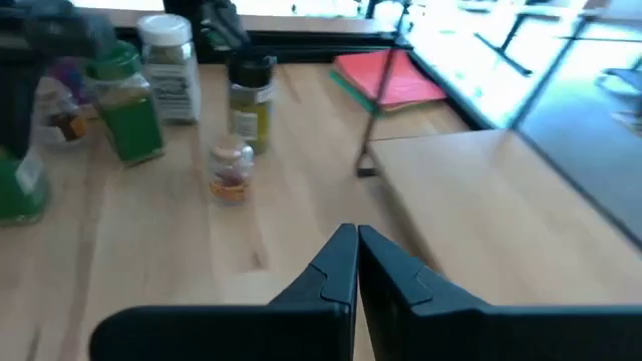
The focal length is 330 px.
how much further back is pixel (208, 147) compared to pixel (199, 244)
Use cm. Answer in a sentence.
Pixel (208, 147) sits deeper in the scene than pixel (199, 244), by 8.1 centimetres.
Tell me the distance from the viewpoint to the shelf board at (493, 210). Use cm. Answer in a sentence.
The range from the camera to the shelf board at (493, 210) is 29.3 centimetres.
Please tell me the depth of pixel (470, 146) as seen from the camera. Use cm. Answer in a sentence.
The depth of pixel (470, 146) is 35.2 centimetres.
How long would a straight line from the shelf board at (493, 210) to pixel (339, 143) be? Use cm. Answer in a sentence.
In the real scene, the shelf board at (493, 210) and pixel (339, 143) are separated by 18.3 centimetres, point to point.
Please tell me the depth of pixel (252, 204) as seen from the camera. Use cm. Answer in a sentence.
The z-distance from the camera to pixel (252, 204) is 31.1 centimetres.
